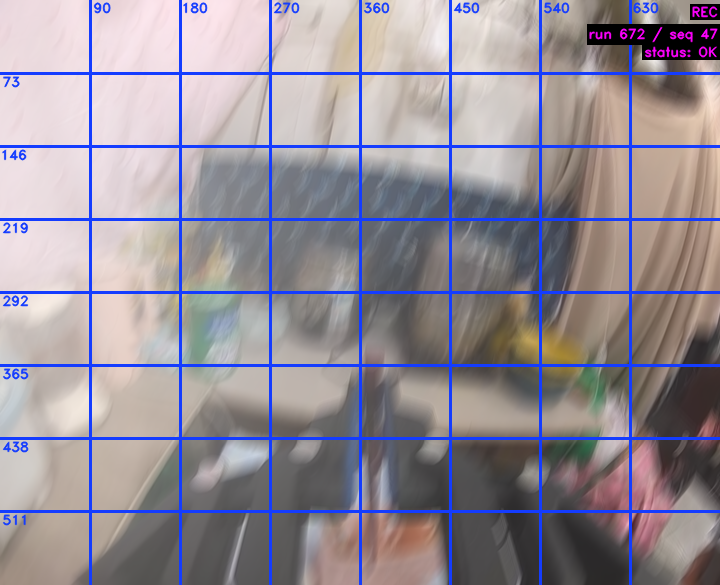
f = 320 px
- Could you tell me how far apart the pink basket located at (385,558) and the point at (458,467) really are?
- Approx. 28.9 cm
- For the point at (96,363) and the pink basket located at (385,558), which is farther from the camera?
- The point at (96,363)
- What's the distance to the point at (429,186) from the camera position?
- Approx. 104.9 cm
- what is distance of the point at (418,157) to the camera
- Approx. 113.2 cm
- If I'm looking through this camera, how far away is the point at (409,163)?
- Approx. 114.0 cm
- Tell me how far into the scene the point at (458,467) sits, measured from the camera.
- Approx. 6.5 cm
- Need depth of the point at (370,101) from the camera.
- Approx. 106.8 cm
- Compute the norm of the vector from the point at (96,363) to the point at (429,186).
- Approx. 107.8 cm
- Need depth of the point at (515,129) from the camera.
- Approx. 108.5 cm
